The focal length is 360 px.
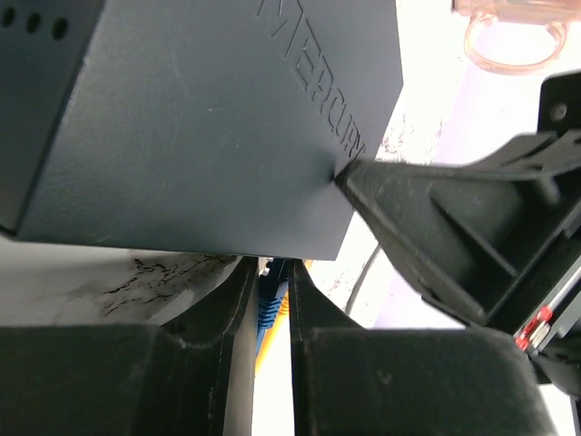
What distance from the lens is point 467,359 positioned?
1.24 inches

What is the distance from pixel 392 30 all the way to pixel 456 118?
0.52m

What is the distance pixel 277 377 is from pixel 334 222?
0.15 metres

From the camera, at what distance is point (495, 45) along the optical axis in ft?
1.82

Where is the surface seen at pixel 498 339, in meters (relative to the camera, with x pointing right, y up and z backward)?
(0.019, -0.011, -0.033)

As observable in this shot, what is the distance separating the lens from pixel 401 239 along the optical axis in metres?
0.14

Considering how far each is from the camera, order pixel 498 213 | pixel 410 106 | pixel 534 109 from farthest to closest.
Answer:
pixel 534 109 → pixel 410 106 → pixel 498 213

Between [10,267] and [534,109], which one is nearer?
[10,267]

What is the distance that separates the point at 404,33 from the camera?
23.5 cm

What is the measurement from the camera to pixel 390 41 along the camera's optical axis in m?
0.14

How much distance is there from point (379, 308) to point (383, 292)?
0.05 meters

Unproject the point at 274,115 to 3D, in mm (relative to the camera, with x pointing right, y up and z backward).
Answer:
(-4, 26, -86)

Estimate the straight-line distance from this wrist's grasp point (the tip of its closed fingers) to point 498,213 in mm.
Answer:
96

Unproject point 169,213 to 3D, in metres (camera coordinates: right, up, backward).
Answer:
(-0.023, 0.002, -0.065)

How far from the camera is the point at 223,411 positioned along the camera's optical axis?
6.6 centimetres

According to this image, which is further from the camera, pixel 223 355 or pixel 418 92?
pixel 418 92

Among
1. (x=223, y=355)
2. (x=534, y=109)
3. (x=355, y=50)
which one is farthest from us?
(x=534, y=109)

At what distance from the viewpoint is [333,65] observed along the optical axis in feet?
0.34

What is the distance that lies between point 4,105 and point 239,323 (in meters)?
0.06

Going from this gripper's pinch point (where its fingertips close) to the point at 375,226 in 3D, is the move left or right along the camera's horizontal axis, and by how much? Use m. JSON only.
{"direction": "right", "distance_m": 0.040}

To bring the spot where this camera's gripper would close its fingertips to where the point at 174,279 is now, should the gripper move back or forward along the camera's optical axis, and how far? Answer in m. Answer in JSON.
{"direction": "back", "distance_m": 0.032}

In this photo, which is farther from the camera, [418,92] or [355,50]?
[418,92]

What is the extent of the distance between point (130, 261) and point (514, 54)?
65.4 centimetres

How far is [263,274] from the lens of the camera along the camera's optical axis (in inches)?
5.47

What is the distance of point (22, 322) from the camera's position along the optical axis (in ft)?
0.25

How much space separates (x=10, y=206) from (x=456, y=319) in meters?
0.17

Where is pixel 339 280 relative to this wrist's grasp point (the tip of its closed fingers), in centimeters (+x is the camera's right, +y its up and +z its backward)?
(4.7, -3.1, -15.9)
